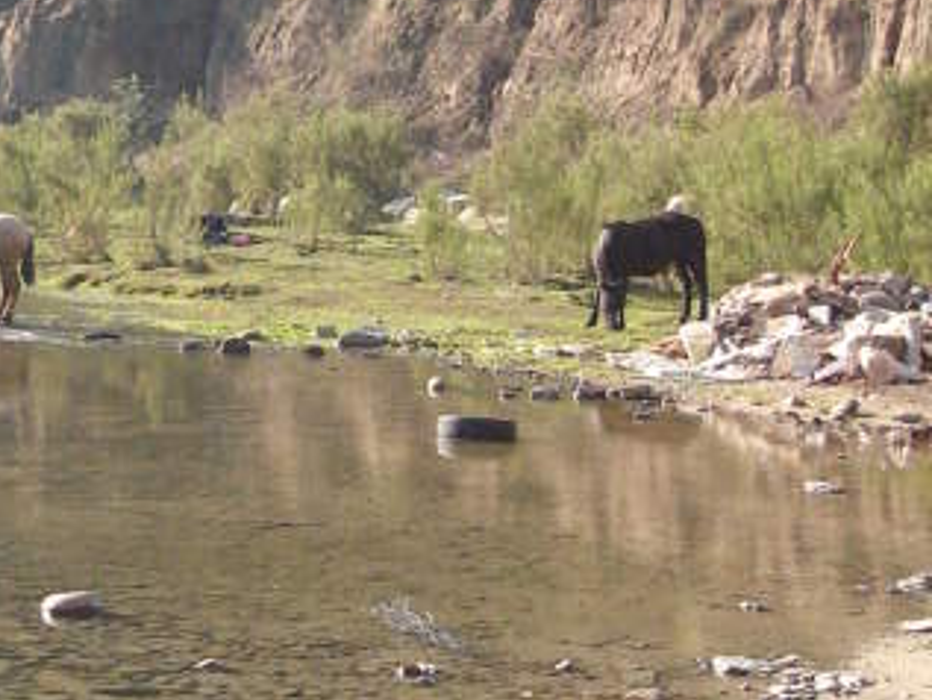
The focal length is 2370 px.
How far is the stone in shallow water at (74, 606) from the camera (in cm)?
1484.0
